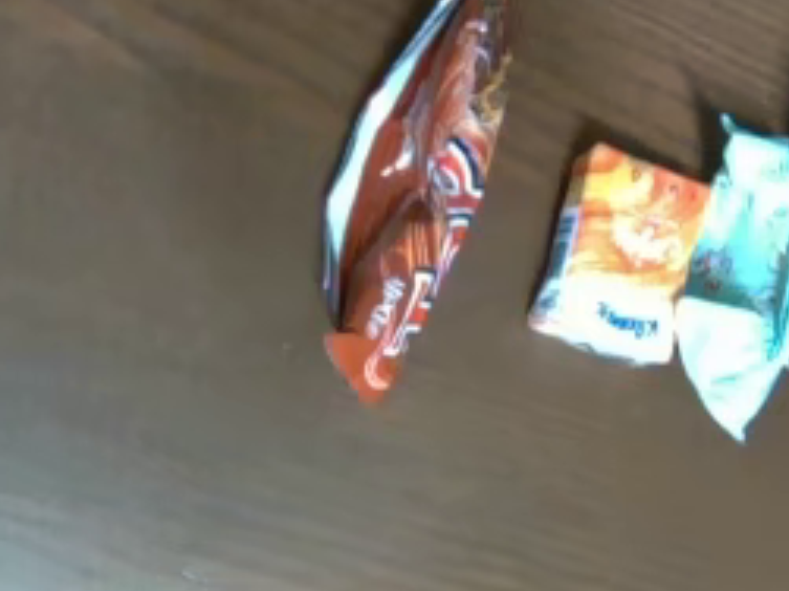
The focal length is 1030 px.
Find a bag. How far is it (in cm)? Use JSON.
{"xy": [416, 183], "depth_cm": 37.5}
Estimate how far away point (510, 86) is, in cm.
40.7
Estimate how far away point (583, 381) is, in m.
0.42
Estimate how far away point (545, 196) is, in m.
0.41
